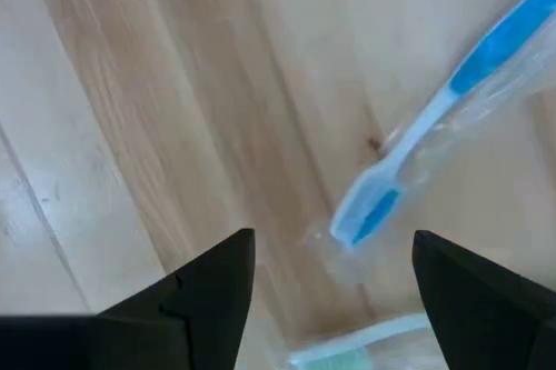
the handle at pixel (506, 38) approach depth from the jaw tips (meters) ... 0.03
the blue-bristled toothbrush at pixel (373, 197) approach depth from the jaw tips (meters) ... 0.02
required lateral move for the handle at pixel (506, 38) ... right
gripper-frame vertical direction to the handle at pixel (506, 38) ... up
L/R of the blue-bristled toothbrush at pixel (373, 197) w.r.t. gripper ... right
